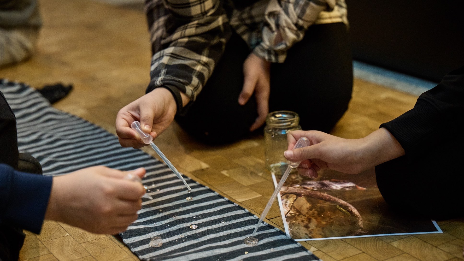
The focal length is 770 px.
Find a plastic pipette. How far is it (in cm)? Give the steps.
Location: (285, 176)
Opposite edges: (253, 235), (305, 138)
Apparent span = √((305 - 253)² + (235 - 138)²) = 110 px
Real span ≈ 15.7 cm
Depth = focal length × real span / apparent span = 770 × 15.7 / 110 = 109.9 cm
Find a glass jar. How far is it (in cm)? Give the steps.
Location: (278, 138)
Opposite edges: (272, 171), (284, 110)
Apparent span = √((284 - 272)² + (171 - 110)²) = 62 px
Real span ≈ 10.5 cm
Depth = focal length × real span / apparent span = 770 × 10.5 / 62 = 130.4 cm
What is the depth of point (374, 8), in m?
1.79
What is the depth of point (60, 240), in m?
1.11
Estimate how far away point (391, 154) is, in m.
1.09
